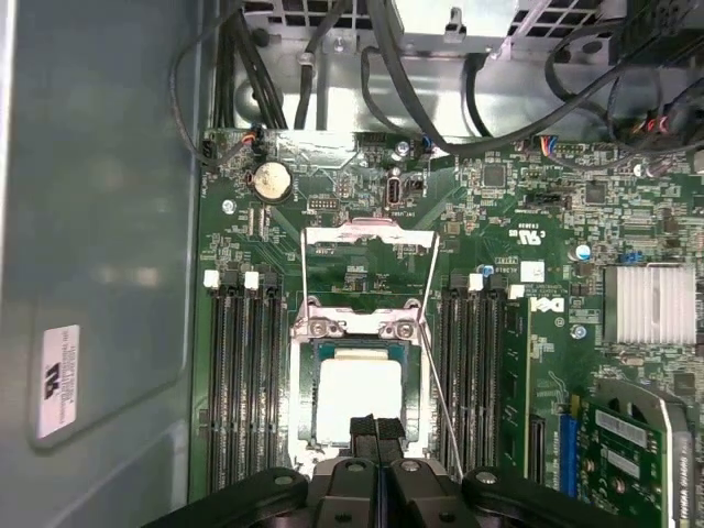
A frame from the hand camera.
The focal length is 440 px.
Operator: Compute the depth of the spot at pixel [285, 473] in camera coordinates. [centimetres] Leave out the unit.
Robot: 10.9
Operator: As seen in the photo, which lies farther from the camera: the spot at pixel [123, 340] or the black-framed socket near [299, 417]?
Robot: black-framed socket near [299, 417]
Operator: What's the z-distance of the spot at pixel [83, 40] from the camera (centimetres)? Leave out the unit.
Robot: 13.4
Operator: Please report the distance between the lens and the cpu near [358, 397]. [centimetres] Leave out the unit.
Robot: 23.2
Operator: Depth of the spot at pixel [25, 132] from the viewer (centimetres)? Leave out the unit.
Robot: 11.1
